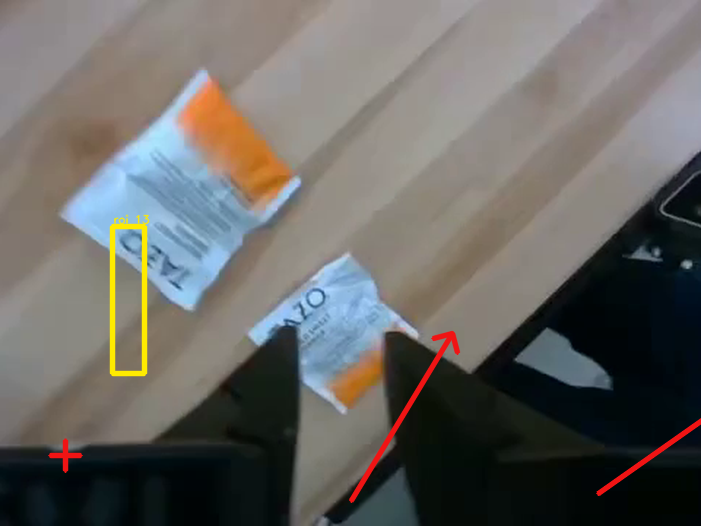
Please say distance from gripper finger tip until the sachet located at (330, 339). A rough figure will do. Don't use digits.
fifteen centimetres
